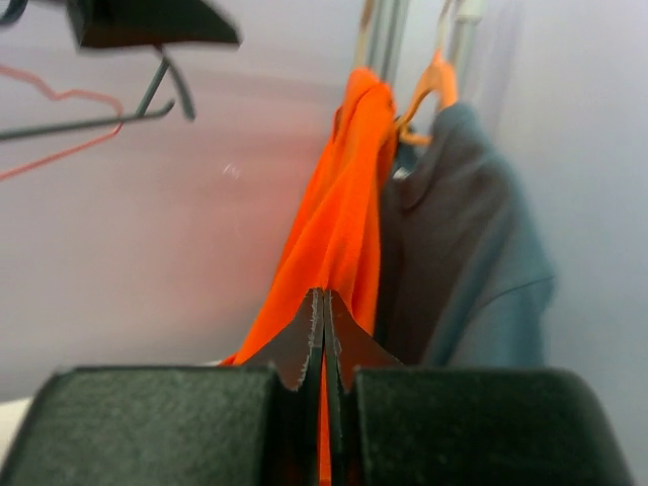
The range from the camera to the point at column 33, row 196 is 16.9 inches.
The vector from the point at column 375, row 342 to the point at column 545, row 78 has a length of 13.1 inches.
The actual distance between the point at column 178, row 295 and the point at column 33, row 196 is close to 8.2 inches.
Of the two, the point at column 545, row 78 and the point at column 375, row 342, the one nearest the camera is the point at column 375, row 342.
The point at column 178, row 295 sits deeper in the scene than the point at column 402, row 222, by 7.6 inches.
